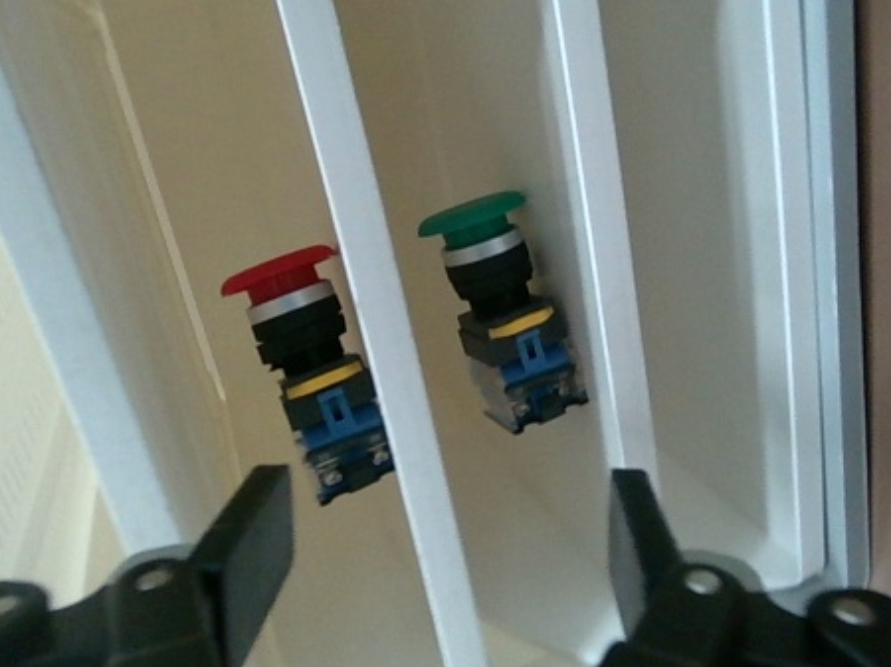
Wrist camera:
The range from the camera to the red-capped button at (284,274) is 24.8 centimetres.
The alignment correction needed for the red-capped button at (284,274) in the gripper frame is 5.8 centimetres left and 4.3 centimetres up.
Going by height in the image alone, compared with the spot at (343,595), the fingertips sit higher.
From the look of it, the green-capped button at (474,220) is 25.6 centimetres from the camera.
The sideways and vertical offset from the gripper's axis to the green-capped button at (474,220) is 0.3 centimetres right and 6.0 centimetres up.
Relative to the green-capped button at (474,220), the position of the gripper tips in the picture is lower.
